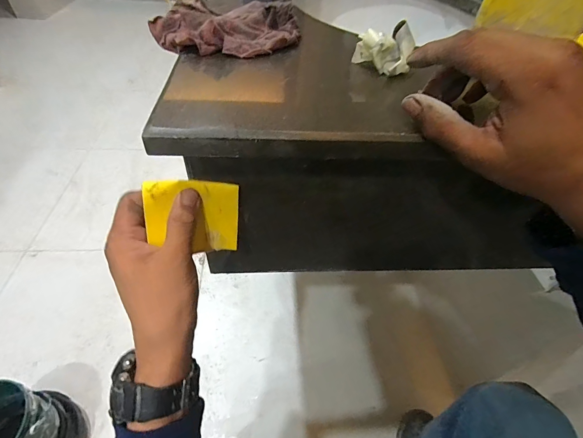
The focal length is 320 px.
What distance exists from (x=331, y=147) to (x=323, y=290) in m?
0.897

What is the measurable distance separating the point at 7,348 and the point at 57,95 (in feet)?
5.171

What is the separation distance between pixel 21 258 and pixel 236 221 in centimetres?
122.3

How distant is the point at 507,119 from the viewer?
0.191 metres

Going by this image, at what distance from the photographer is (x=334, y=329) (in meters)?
0.995

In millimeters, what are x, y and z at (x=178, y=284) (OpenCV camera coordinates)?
(-86, 50, 242)

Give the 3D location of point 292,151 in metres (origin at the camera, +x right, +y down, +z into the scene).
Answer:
(0.001, -0.048, 0.224)

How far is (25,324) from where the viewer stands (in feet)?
3.120

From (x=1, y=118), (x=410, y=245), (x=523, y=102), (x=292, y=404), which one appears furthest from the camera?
(x=1, y=118)

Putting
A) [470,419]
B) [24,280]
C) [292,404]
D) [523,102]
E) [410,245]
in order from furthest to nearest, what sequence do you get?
[24,280], [292,404], [470,419], [410,245], [523,102]

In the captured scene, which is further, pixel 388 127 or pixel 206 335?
pixel 206 335

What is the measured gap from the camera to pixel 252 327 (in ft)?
3.168

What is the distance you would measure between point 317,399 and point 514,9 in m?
0.878

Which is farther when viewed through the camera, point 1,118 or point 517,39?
point 1,118

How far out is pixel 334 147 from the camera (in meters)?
0.224

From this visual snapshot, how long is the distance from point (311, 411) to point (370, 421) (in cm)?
16.2

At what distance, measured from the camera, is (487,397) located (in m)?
0.410

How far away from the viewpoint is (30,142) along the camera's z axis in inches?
61.25

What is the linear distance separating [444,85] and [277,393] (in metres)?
0.842

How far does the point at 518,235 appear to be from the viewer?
284 millimetres

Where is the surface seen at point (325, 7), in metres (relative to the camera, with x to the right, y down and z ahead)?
(0.076, -0.469, 0.703)

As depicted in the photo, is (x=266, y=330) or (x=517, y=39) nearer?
(x=517, y=39)

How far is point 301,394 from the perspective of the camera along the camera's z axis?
84.2 centimetres
